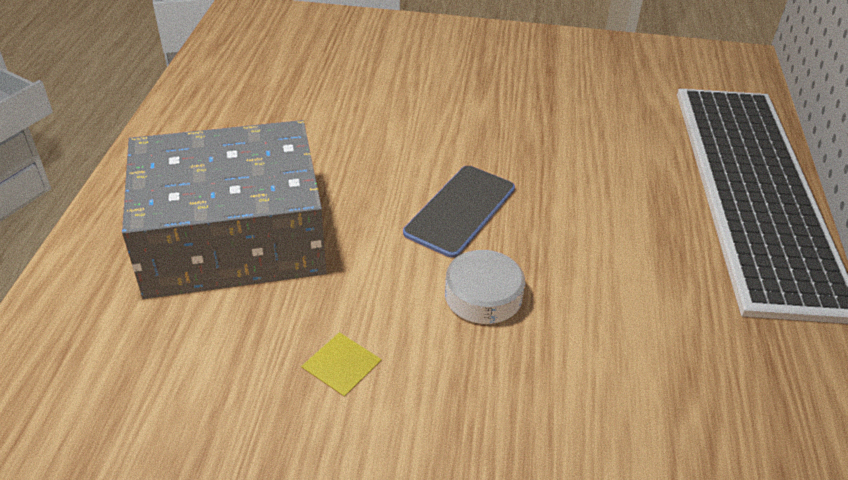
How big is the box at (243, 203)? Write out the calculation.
Physical span ≈ 19.8 cm
Edges: (123, 220), (318, 193)
Span in pixels = √((318 − 123)² + (220 − 193)²) = 197 px
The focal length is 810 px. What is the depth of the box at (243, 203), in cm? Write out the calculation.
Depth = focal length × physical span ÷ span in pixels = 810 × 19.8 ÷ 197 = 81.4 cm
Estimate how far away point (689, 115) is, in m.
1.133
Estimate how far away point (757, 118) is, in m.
1.128
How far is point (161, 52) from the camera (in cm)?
289.8
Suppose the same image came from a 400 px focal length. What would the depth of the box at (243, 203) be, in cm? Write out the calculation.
Depth = focal length × physical span ÷ span in pixels = 400 × 19.8 ÷ 197 = 40.2 cm
